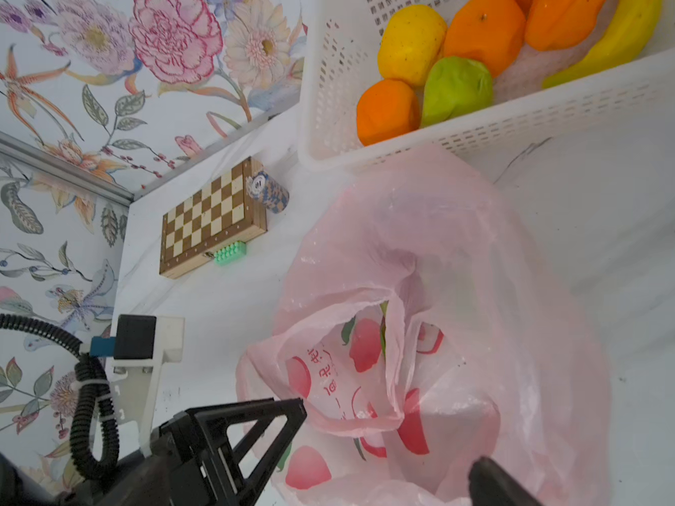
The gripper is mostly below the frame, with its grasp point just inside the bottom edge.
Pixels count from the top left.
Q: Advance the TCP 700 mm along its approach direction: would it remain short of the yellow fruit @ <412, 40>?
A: no
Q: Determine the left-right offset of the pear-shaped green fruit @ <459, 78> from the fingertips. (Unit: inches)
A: right 5.2 in
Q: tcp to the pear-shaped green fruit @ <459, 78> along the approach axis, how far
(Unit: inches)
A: approx. 11.9 in
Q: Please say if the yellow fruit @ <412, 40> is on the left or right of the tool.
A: right
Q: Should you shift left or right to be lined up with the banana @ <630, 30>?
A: right
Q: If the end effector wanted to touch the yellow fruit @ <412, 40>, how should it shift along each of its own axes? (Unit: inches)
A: right 3.9 in, then up 5.8 in, then forward 14.4 in
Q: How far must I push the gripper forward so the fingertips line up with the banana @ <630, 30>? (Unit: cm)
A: approx. 27.5 cm
